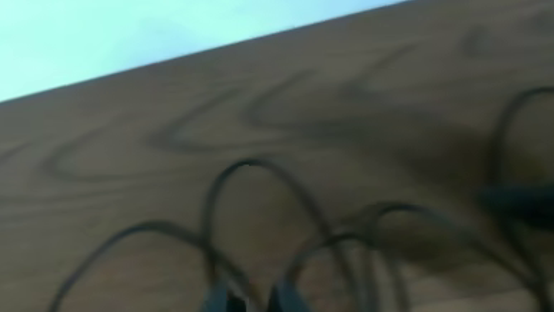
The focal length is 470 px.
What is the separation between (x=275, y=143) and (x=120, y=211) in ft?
0.511

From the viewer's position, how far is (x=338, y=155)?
0.437 metres

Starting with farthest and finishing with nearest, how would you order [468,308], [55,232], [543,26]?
[543,26] → [55,232] → [468,308]

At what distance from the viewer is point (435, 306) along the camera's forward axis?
1.194 ft

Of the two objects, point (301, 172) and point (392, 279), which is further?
point (301, 172)

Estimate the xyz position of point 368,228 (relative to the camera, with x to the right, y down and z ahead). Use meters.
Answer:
(0.077, 0.061, 0.399)

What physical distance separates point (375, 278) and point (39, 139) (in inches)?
13.79

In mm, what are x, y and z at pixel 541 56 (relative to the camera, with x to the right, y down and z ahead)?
(272, -103, 488)

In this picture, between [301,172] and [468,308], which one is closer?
[468,308]

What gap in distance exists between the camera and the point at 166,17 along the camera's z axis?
0.461 m

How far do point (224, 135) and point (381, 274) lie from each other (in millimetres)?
192

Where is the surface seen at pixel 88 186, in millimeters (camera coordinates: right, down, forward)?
(-178, 29, 429)

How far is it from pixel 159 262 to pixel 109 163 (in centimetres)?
11.6

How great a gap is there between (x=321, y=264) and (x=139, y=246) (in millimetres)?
156

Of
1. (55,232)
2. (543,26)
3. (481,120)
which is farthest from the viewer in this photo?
(543,26)

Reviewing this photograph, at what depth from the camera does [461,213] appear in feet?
1.322

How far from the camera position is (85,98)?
485 mm

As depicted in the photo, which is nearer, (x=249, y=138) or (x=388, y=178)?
(x=388, y=178)

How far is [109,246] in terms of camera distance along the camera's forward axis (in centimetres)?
39.8

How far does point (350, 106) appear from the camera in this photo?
46.6 cm

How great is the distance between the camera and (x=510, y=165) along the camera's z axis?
425 mm

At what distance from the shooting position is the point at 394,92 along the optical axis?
47.2cm

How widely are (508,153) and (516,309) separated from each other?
141 mm
